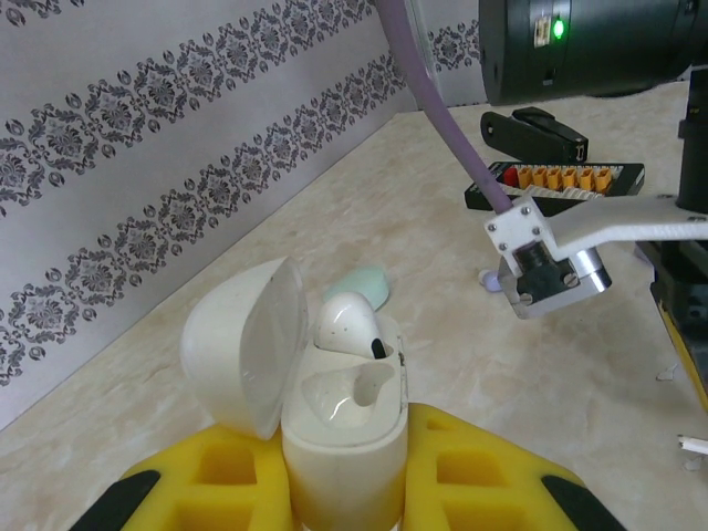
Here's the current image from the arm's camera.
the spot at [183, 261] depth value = 54.2 centimetres
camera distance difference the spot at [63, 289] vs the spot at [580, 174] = 6.5 centimetres
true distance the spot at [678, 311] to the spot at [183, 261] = 50.3 centimetres
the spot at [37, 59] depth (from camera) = 41.0 centimetres
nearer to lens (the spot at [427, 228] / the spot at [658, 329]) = the spot at [658, 329]
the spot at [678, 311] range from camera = 16.2 centimetres
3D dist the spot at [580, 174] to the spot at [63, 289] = 52.1 centimetres
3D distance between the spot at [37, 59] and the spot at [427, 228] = 41.2 centimetres
